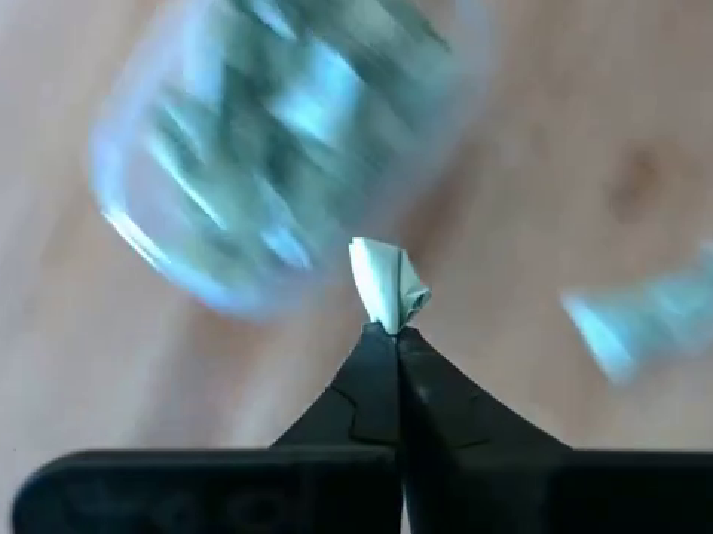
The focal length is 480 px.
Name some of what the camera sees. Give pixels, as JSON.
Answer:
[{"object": "packet", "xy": [389, 282]}]

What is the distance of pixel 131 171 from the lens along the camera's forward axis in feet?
0.575

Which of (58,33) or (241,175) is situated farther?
(58,33)

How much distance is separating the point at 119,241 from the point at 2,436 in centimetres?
10.7

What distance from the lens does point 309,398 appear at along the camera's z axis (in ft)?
0.714

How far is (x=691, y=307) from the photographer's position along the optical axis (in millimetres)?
215

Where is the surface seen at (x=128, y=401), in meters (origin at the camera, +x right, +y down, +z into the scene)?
(-0.105, 0.062, 0.218)

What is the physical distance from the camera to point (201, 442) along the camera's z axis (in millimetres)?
218

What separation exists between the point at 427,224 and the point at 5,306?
19.6 cm

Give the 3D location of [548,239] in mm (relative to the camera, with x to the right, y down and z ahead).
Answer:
(86, -12, 216)

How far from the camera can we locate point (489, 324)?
21.7 centimetres

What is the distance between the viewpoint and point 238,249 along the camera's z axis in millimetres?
178

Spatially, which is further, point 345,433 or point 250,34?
point 250,34

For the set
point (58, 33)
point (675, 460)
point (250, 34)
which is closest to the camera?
point (675, 460)

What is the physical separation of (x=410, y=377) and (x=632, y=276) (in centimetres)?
17.7

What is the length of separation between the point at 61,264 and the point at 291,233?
0.375 feet

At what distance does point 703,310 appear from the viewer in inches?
8.50

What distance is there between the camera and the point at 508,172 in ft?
0.705
